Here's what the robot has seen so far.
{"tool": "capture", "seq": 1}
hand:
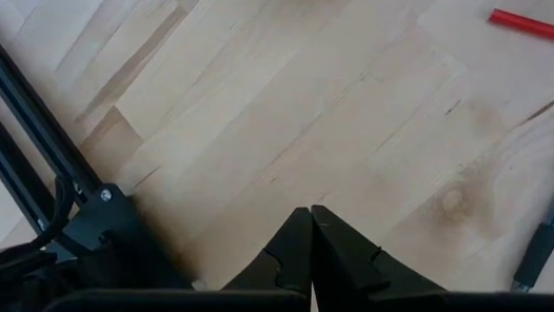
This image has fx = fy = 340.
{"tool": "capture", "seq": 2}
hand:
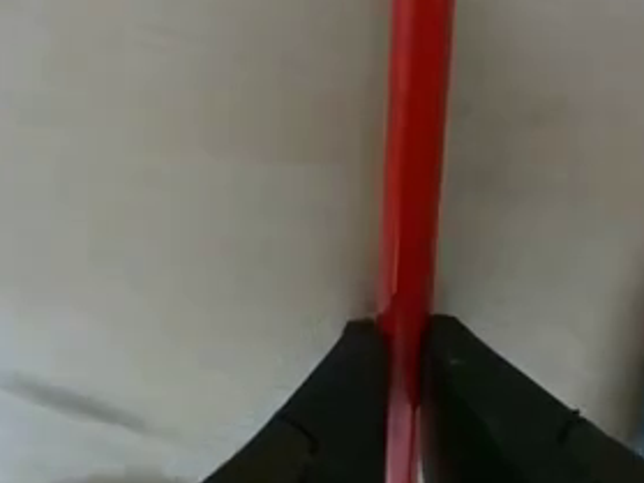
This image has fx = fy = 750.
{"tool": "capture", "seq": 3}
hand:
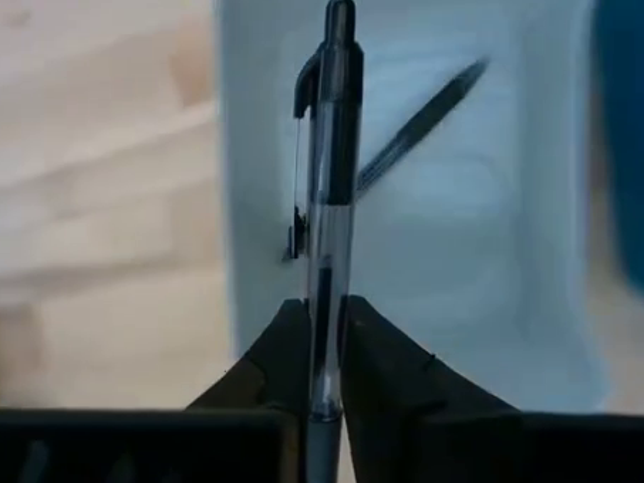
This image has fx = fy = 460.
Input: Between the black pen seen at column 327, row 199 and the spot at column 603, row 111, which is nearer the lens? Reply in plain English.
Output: Closer: the black pen seen at column 327, row 199
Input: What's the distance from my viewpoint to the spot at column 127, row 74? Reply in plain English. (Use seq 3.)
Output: 26.3 cm or so.
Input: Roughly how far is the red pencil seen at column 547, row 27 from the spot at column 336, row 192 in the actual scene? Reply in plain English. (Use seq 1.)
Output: Around 16.6 cm.
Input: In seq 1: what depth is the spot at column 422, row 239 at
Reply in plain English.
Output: Its depth is about 23.4 cm.
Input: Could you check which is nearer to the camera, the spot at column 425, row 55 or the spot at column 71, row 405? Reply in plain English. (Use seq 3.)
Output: I'd say the spot at column 425, row 55.
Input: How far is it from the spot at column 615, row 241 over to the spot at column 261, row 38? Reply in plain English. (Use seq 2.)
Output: Approximately 5.8 cm.
